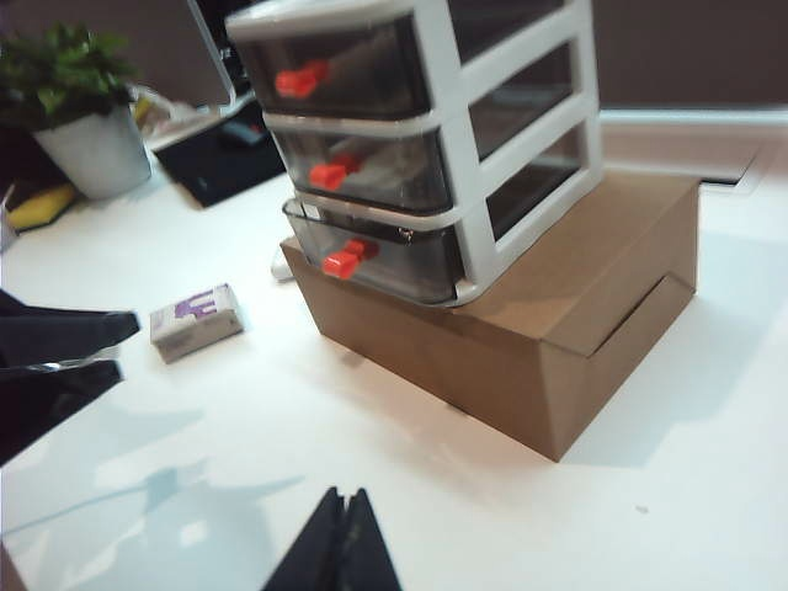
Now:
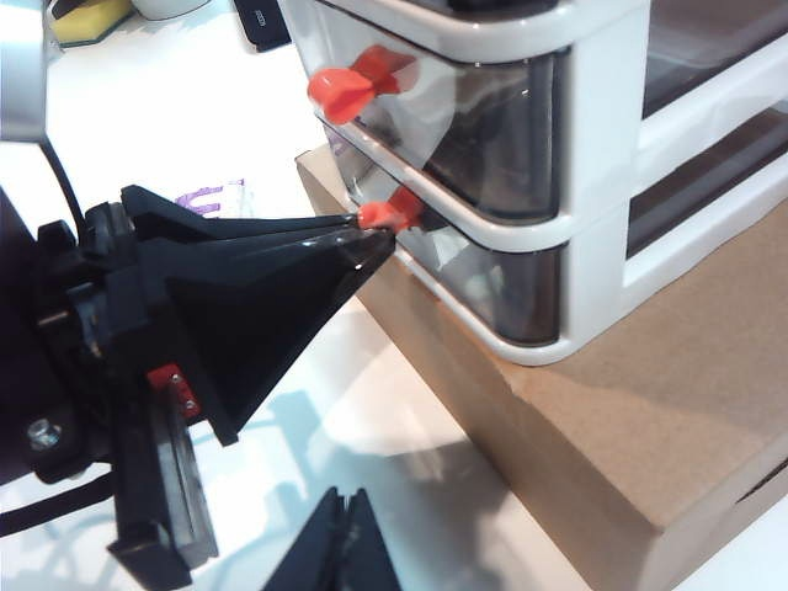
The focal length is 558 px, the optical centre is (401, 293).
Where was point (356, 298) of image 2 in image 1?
[333, 344]
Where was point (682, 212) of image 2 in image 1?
[520, 213]
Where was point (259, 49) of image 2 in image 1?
[204, 206]
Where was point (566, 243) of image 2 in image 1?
[460, 221]
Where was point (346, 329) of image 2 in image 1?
[331, 363]
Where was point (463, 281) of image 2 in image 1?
[412, 267]
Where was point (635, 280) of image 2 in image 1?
[503, 248]
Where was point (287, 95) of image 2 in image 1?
[238, 231]
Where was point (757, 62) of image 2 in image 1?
[530, 130]
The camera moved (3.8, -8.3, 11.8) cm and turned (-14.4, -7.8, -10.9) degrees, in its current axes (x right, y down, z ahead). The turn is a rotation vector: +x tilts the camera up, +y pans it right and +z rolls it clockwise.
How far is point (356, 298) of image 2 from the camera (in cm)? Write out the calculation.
Match in image 1: (333, 344)
Lens distortion: small
Without the rotation = (333, 344) rotated by (14.4, 7.8, 10.9) degrees = (414, 197)
Parallax in y = 197 - 298 = -101 px
Pixels from centre = 197 - 293 = -96 px
Depth = (focal length * move down - pixels from centre * move ahead) / parallax = (558 * (-8.3) - (-96) * 11.8) / (-101) = (-4631.4 - (-1132.8)) / (-101) = -3498.6 / (-101) = 34.6 cm
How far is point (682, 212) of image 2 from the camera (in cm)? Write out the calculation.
Match in image 1: (520, 213)
Lens distortion: small
Without the rotation = (520, 213) rotated by (14.4, 7.8, 10.9) degrees = (642, 90)
Parallax in y = 90 - 212 = -122 px
Pixels from centre = 90 - 293 = -203 px
Depth = (focal length * move down - pixels from centre * move ahead) / parallax = (558 * (-8.3) - (-203) * 11.8) / (-122) = (-4631.4 - (-2395.4)) / (-122) = -2236 / (-122) = 18.3 cm
